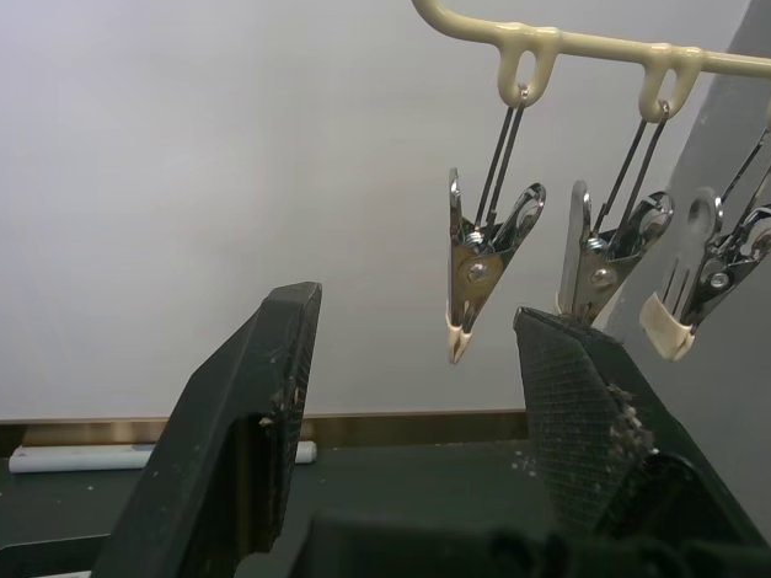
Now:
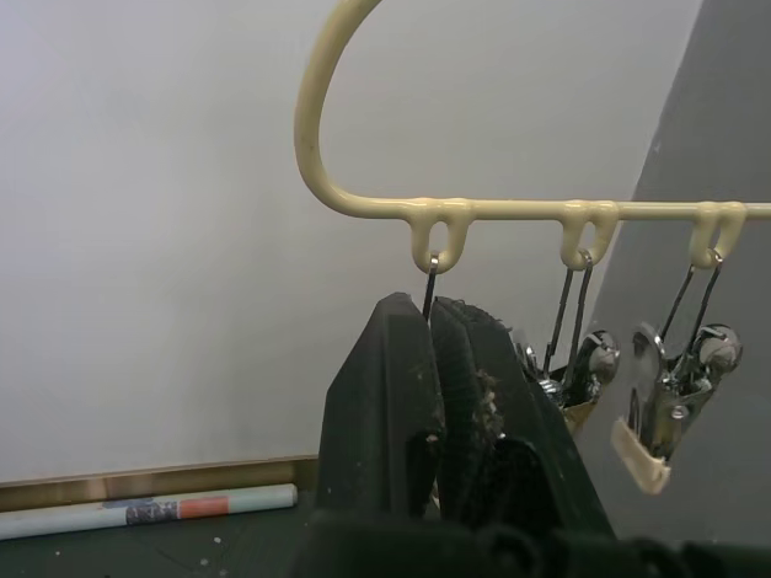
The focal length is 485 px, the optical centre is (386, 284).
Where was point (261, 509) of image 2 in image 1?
hidden
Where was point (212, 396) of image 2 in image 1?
hidden
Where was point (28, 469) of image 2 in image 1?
[63, 408]
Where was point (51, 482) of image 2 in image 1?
[83, 422]
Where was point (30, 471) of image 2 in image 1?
[64, 410]
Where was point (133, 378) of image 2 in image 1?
[163, 327]
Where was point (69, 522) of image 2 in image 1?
[99, 460]
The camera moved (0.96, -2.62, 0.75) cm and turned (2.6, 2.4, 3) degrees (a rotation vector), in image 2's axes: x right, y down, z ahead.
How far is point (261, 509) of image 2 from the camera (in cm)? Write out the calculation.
In image 1: hidden, so can't triangulate
Depth ≈ 96.9 cm
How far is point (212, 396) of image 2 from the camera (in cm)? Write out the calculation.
In image 1: hidden, so can't triangulate
Depth ≈ 87.7 cm
